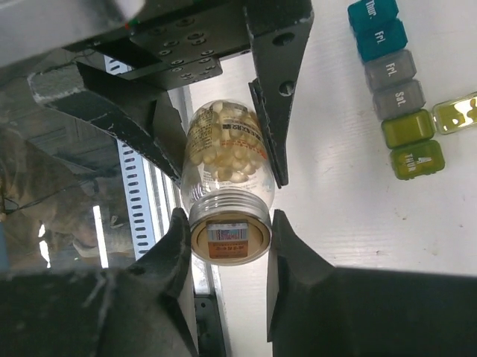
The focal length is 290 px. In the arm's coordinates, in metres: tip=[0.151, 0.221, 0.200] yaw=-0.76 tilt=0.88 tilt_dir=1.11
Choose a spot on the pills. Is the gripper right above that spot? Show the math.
Pills: at (224, 159)
Where the gripper would land: (236, 214)
Offset right in the picture ≈ -0.004 m
Offset up in the picture ≈ 0.028 m
Picture right, in the arm's axes = (cos(yaw), sin(yaw)) = (cos(-0.76), sin(-0.76)) = (0.725, -0.689)
Picture up, in the arm's axes = (-sin(yaw), cos(yaw)) = (0.689, 0.725)
Move = offset right × picture right + offset up × picture up = -0.004 × (0.725, -0.689) + 0.028 × (0.689, 0.725) = (0.016, 0.023) m
New position = tip + move = (0.151, 0.221) + (0.016, 0.023) = (0.167, 0.244) m
Length of the move = √(0.016² + 0.023²) = 0.028 m
Lined up (within 0.02 m)? 0.028 ≥ 0.02, so no
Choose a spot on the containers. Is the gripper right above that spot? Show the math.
Containers: at (394, 97)
Where the gripper would land: (236, 214)
Offset right in the picture ≈ 0.094 m
Offset up in the picture ≈ 0.088 m
Picture right, in the arm's axes = (cos(yaw), sin(yaw)) = (cos(-0.76), sin(-0.76)) = (0.725, -0.689)
Picture up, in the arm's axes = (-sin(yaw), cos(yaw)) = (0.689, 0.725)
Move = offset right × picture right + offset up × picture up = 0.094 × (0.725, -0.689) + 0.088 × (0.689, 0.725) = (0.129, -0.001) m
New position = tip + move = (0.151, 0.221) + (0.129, -0.001) = (0.280, 0.220) m
Length of the move = √(0.129² + (-0.001)²) = 0.129 m
Lined up (within 0.02 m)? 0.129 ≥ 0.02, so no
